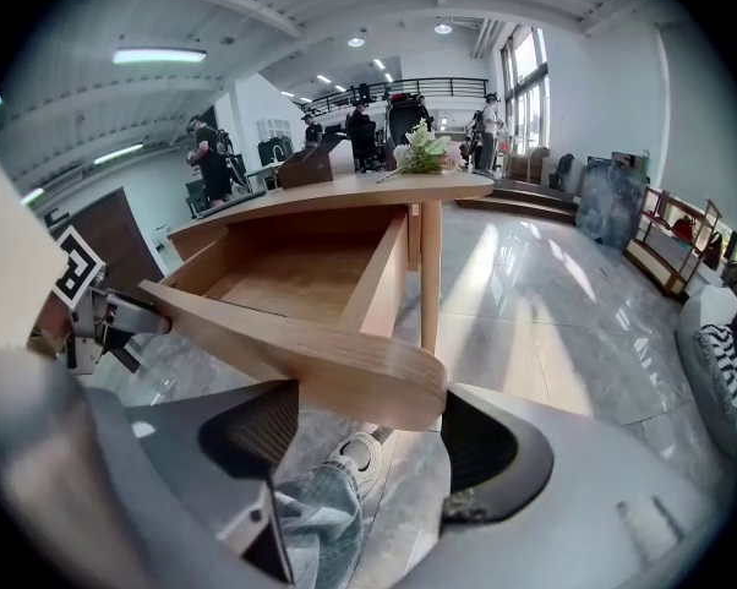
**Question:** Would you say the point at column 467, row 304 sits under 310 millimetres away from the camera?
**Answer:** No.

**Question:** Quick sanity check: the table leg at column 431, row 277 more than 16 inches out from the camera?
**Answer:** No.

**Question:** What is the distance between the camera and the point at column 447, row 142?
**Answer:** About 32 centimetres.

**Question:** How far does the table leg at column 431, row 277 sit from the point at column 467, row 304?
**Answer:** About 44 centimetres.

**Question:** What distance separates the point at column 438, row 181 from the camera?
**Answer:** About 22 centimetres.

